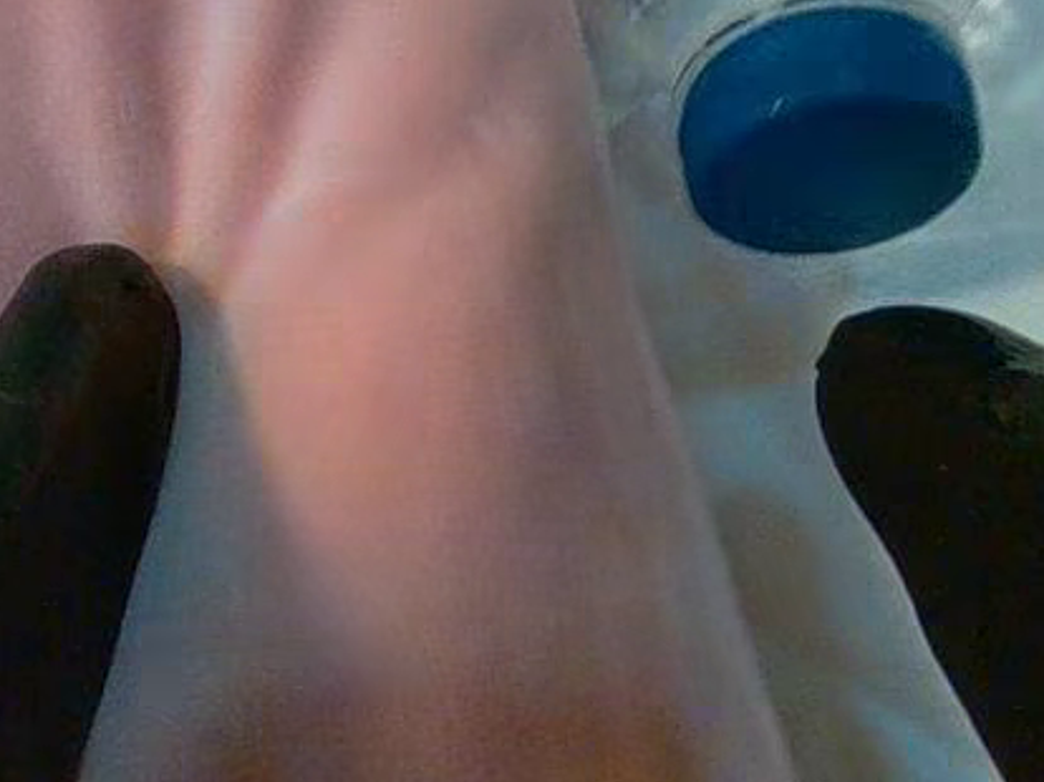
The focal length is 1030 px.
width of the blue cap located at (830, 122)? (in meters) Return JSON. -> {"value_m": 0.032}
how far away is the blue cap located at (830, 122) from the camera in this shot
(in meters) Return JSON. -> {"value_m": 0.108}
